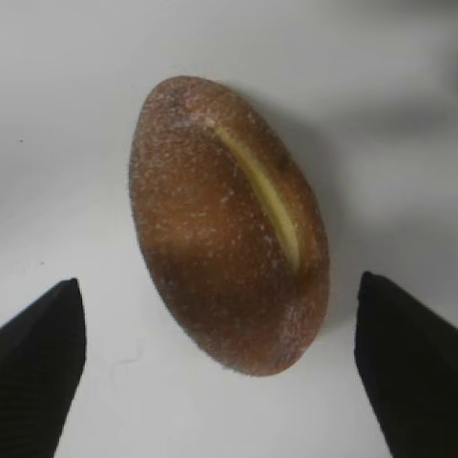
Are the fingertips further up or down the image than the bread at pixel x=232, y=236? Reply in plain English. The fingertips are further down in the image.
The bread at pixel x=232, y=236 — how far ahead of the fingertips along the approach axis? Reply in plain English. The axial distance from the jaws to the bread at pixel x=232, y=236 is 2.6 centimeters.
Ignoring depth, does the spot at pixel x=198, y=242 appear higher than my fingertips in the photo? Yes.
